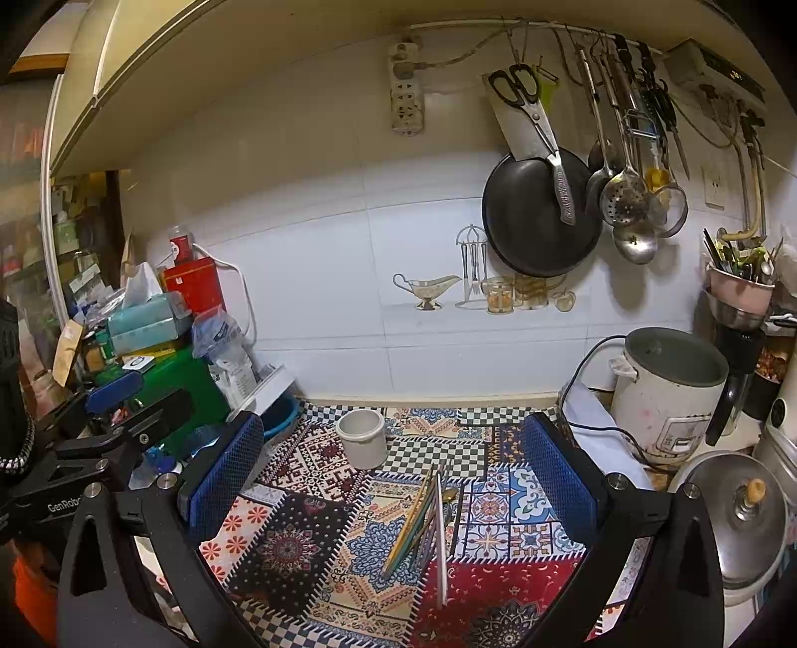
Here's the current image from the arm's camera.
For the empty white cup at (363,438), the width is 3 inches.
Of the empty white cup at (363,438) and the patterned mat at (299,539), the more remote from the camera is the empty white cup.
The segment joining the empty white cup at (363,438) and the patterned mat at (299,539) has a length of 8 inches.
